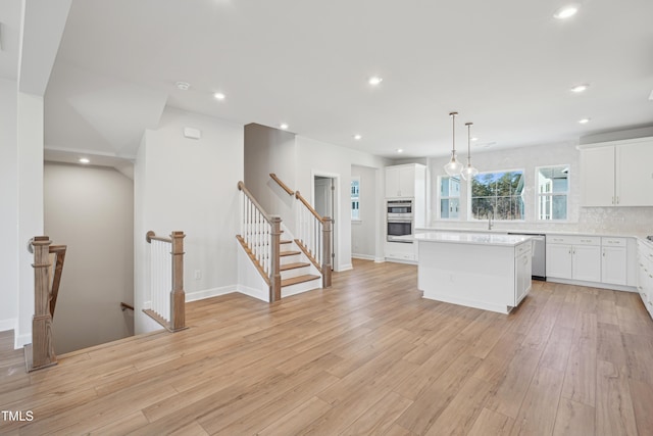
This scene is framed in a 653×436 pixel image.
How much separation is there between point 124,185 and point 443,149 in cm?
649

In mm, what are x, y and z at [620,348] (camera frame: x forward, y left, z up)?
(2902, -2798, -1241)

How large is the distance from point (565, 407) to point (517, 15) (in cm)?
276

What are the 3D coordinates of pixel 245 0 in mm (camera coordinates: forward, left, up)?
(2092, 556, 1489)

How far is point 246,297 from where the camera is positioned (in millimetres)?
4594

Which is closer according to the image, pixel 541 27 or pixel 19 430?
pixel 19 430

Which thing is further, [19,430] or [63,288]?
[63,288]

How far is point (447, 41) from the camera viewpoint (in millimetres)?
2590

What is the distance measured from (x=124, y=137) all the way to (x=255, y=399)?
145 inches

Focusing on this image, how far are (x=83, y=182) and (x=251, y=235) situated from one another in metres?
2.79

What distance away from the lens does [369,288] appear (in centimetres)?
516

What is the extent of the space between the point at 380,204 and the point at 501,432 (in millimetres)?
6320

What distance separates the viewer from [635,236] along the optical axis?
4.82 metres

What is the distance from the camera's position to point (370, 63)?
2.99 m

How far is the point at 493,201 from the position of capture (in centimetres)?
707

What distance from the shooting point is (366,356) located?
107 inches

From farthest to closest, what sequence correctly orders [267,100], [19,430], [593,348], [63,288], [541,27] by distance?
1. [63,288]
2. [267,100]
3. [593,348]
4. [541,27]
5. [19,430]

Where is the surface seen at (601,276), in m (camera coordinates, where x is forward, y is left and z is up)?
(5.13, -4.62, -0.98)

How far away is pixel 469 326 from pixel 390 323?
0.89 m

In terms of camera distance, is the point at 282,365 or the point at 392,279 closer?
the point at 282,365

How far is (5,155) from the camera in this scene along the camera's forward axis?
3314 mm

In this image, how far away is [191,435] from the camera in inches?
69.0

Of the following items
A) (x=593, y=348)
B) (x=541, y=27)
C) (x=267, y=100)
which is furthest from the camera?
(x=267, y=100)
